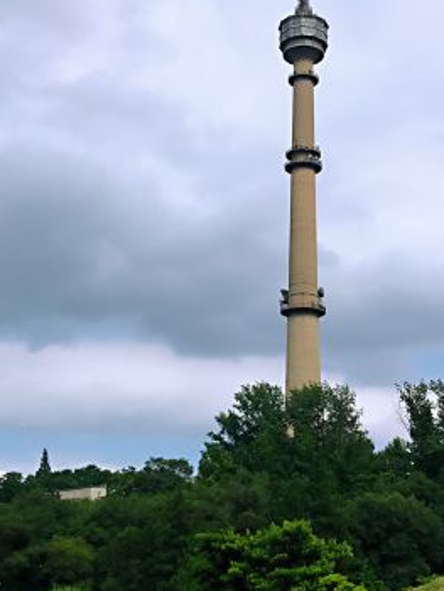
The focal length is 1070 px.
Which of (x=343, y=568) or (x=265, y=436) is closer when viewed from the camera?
(x=343, y=568)

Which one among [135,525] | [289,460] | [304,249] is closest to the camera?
[135,525]

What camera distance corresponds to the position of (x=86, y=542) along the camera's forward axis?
48.0 meters

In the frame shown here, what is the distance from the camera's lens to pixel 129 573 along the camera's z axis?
41762mm

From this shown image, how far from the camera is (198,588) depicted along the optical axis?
33.3m

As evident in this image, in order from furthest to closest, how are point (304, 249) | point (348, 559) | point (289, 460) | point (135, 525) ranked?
point (304, 249)
point (289, 460)
point (135, 525)
point (348, 559)

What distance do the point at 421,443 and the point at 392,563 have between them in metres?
24.2

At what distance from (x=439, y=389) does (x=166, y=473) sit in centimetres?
1842

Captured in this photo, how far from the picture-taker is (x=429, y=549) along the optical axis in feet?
149

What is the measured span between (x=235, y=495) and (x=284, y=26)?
42660mm

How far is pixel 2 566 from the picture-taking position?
4694cm

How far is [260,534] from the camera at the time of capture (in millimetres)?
32847

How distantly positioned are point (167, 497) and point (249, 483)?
6.49 metres

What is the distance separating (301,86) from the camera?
73993mm

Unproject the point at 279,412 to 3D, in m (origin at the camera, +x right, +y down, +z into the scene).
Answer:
(3.49, 7.03, 65.24)

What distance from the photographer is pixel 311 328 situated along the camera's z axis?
6845 cm

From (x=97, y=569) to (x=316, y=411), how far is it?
70.6ft

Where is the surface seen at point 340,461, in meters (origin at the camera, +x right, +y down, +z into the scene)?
(6.27, 8.74, 57.25)

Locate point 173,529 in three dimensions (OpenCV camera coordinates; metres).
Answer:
(-1.79, 8.67, 40.99)

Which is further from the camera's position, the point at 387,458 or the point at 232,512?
the point at 387,458

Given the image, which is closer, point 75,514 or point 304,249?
point 75,514

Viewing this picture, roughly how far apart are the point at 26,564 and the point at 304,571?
760 inches

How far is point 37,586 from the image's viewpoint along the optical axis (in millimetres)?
47426
